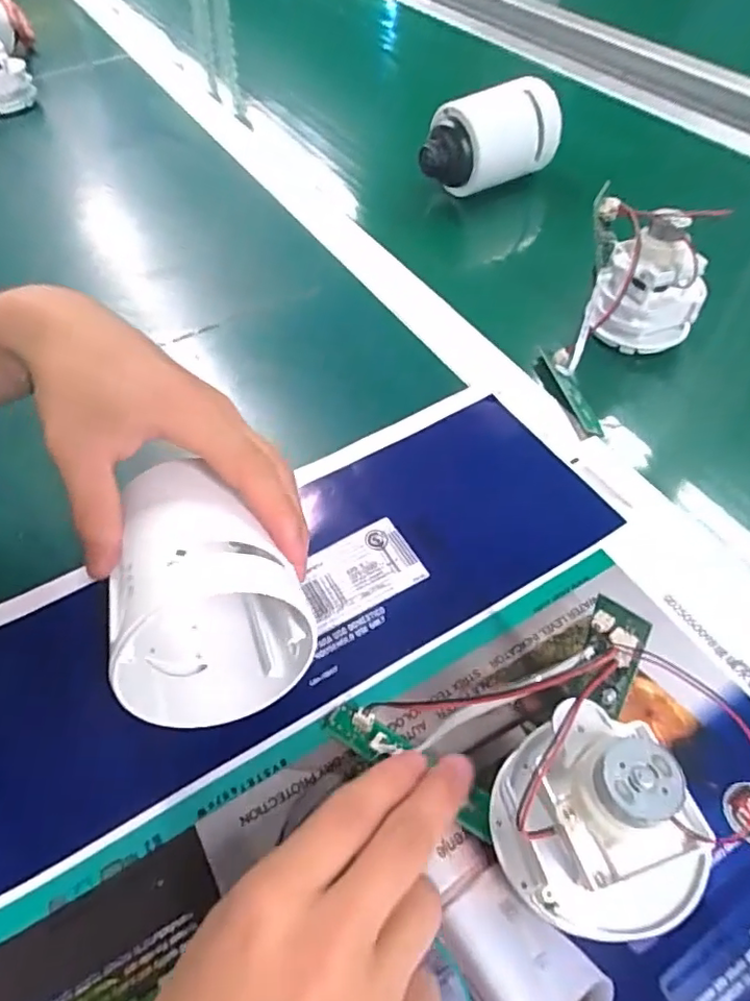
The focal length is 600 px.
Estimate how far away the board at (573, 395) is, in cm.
38.6
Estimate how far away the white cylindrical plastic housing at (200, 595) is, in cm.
25.6
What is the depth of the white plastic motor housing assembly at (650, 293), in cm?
37.9
